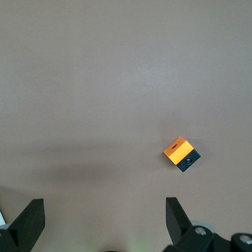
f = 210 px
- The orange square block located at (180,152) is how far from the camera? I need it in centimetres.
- 59.8 cm
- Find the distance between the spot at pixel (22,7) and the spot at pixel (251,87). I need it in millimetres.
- 750 mm
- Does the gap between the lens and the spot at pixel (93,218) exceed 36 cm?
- yep
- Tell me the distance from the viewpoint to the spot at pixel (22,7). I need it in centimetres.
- 61.3 cm
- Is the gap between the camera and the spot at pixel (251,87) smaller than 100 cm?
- yep
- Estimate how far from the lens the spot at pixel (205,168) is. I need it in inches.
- 26.9 in
